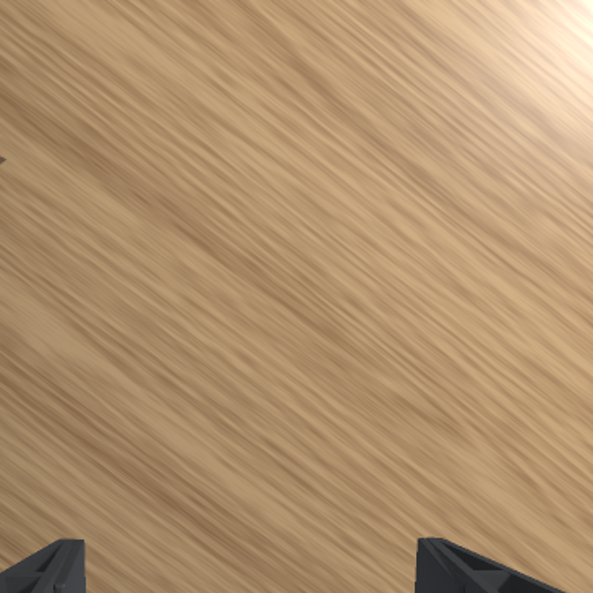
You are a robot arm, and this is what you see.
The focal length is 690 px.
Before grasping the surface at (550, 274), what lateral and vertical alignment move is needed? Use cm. 9.7cm to the right and 5.5cm up to line up with the surface at (550, 274).
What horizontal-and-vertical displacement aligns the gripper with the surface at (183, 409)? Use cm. That's 1.5cm to the left and 1.2cm up.
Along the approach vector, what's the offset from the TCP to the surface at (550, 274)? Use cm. 8.8cm in the pointing direction.
